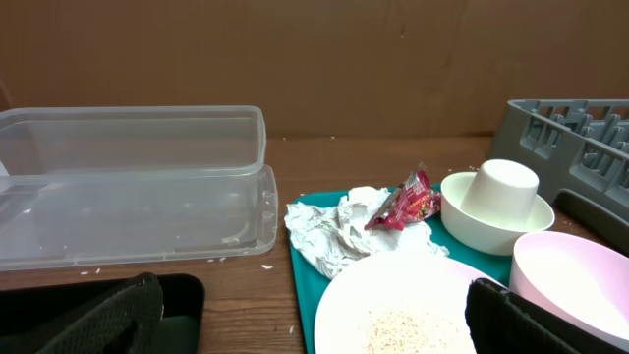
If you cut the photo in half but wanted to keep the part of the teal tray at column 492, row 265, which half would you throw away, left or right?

Left

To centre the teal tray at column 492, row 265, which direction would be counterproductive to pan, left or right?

Left

